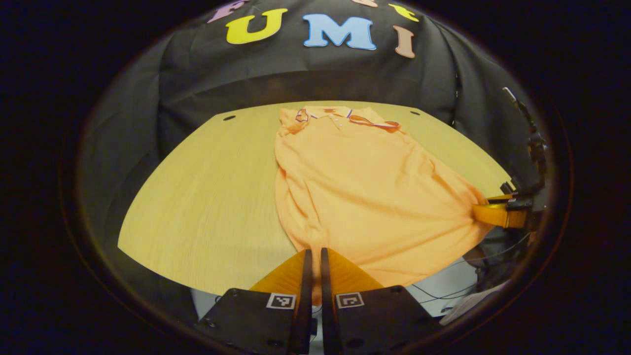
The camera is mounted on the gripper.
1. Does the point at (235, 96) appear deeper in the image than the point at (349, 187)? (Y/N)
Y
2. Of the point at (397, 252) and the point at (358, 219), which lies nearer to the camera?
point at (397, 252)
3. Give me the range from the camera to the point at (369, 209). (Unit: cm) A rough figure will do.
19
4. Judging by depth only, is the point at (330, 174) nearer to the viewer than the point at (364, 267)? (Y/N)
N
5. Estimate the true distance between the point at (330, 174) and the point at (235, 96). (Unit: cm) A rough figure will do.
73
